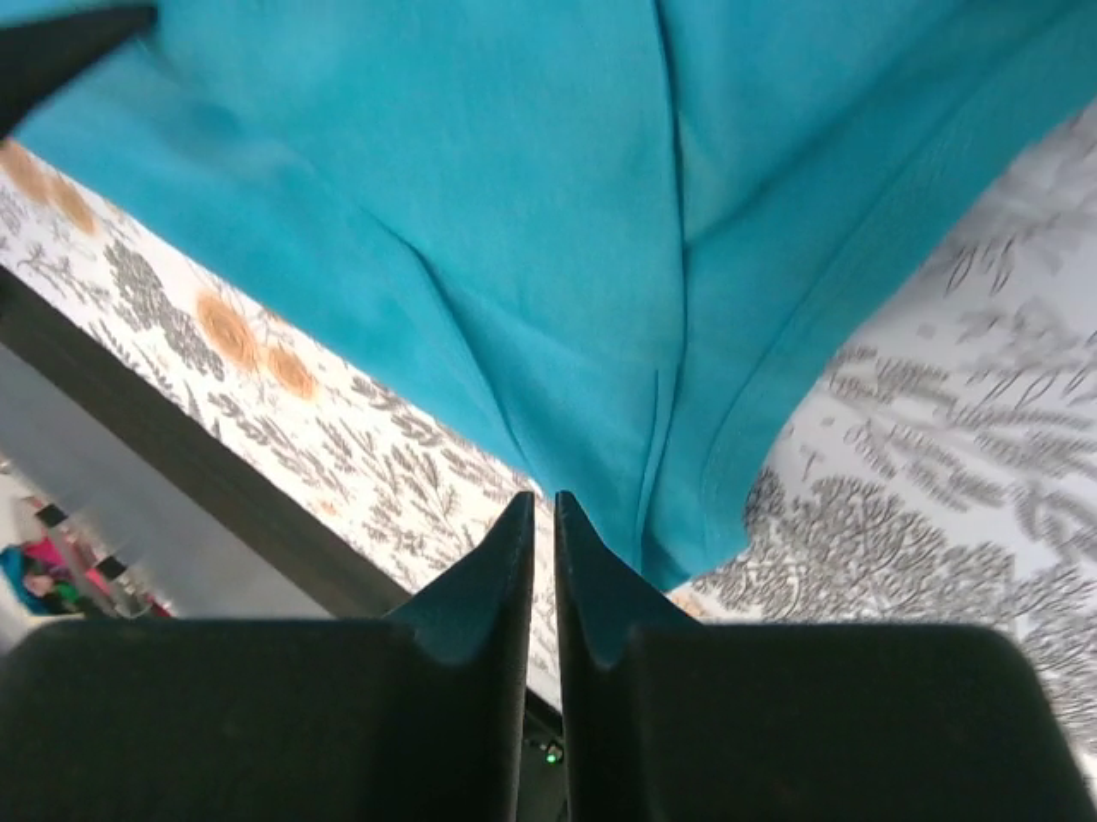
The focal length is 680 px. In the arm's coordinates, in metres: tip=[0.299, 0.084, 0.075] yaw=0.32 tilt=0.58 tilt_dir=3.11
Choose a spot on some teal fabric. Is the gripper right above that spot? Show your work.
Teal fabric: at (600, 226)
Going straight down, the gripper lands at: (653, 375)
Error right in the picture: about -0.018 m
Error up in the picture: about 0.039 m
Picture right, in the arm's axes = (cos(yaw), sin(yaw)) = (cos(0.32), sin(0.32)) = (0.949, 0.315)
Picture up, in the arm's axes = (-sin(yaw), cos(yaw)) = (-0.315, 0.949)
Move = error right * picture right + error up * picture up = -0.018 * (0.949, 0.315) + 0.039 * (-0.315, 0.949) = (-0.029, 0.031) m
New position = tip + move = (0.299, 0.084) + (-0.029, 0.031) = (0.270, 0.115) m
Distance to move = sqrt((-0.029)^2 + 0.031^2) = 0.042 m
Lined up (within 0.02 m)? 0.042 >= 0.02, so no
